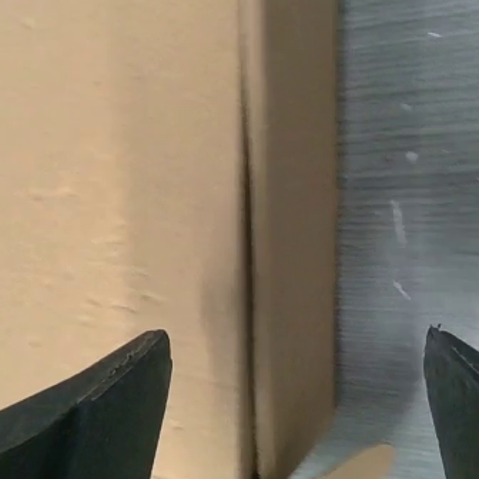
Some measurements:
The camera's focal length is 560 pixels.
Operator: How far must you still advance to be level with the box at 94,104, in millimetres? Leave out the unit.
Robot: 68
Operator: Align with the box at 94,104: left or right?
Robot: left
